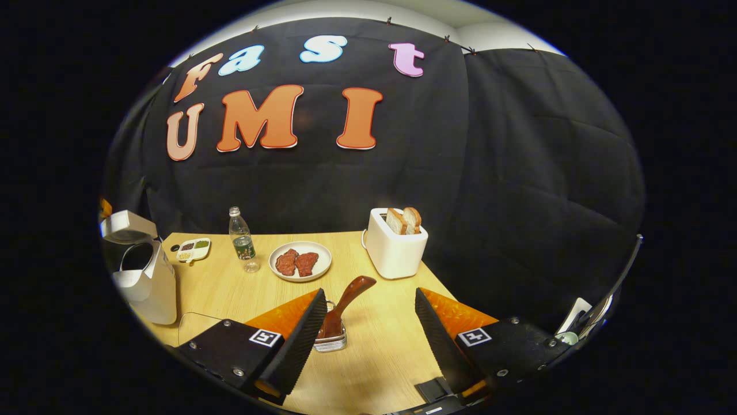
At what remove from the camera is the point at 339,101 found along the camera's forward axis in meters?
0.598

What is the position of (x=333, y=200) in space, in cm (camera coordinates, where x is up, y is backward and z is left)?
(5.4, -75.3, 14.7)

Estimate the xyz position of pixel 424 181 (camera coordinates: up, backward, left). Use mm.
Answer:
(161, -825, -256)

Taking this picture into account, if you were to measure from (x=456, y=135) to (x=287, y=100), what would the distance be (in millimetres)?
786

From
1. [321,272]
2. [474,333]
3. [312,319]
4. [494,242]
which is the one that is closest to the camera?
[474,333]

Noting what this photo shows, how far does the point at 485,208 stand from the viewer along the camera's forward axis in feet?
2.333

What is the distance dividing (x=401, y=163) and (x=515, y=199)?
0.520m

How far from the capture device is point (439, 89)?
26.35 inches

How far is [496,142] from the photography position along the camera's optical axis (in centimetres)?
63.7

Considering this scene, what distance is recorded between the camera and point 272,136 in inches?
23.05

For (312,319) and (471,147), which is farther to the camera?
(471,147)

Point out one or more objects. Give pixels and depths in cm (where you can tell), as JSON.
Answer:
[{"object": "wooden spoon", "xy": [345, 303]}, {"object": "rice cooker", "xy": [144, 276]}, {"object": "chopstick holder", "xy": [330, 341], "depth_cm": 24.0}]

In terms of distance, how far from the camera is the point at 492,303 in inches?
23.92

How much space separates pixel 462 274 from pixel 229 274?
0.976 m

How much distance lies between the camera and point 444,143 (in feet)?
2.551

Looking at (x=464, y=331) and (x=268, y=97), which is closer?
(x=464, y=331)

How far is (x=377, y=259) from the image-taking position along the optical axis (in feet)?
1.647

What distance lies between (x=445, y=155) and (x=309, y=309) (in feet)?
2.922
